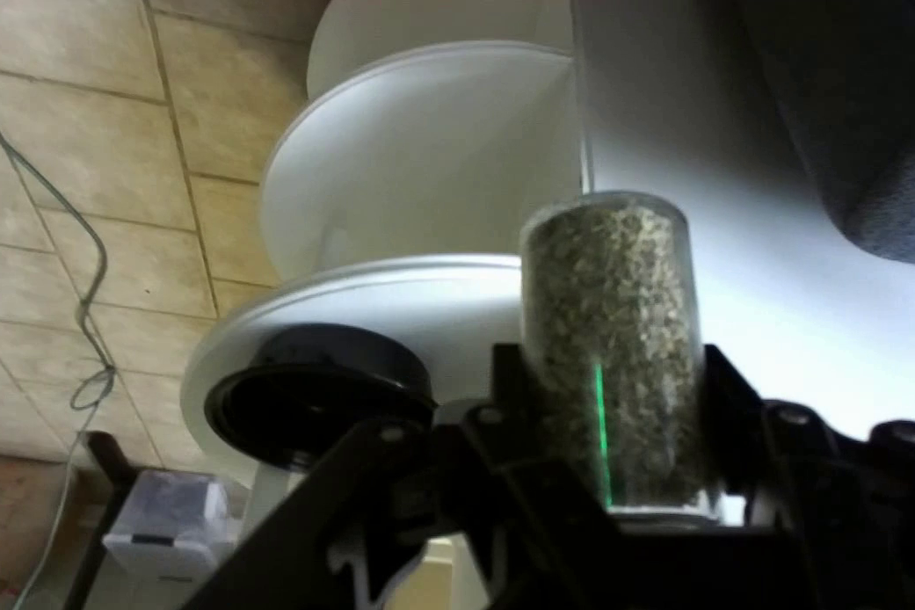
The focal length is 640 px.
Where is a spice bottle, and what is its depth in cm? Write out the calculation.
Position in the image: (613, 288)
Endpoints: (599, 193), (626, 508)
Size in the image = sqrt((626 - 599)^2 + (508 - 193)^2) = 316 px
True size ≈ 7.4 cm
Depth = focal length * true size / size in the image = 640 * 7.4 / 316 = 15.0 cm
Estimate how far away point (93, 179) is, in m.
1.200
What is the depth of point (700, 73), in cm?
60.8
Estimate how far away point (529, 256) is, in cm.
16.7
